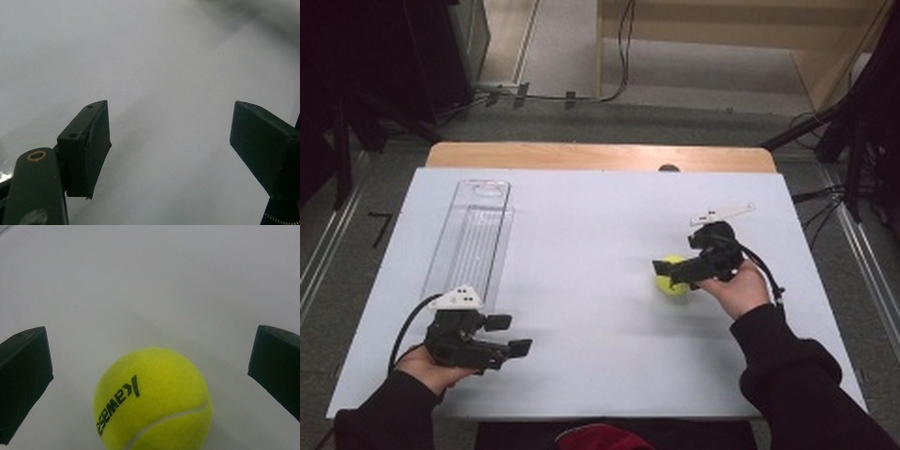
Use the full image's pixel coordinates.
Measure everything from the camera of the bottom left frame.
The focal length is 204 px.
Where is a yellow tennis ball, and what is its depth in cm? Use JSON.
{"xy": [153, 398], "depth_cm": 9.0}
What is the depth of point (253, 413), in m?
0.135
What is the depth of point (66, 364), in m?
0.175
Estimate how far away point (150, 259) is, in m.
0.209
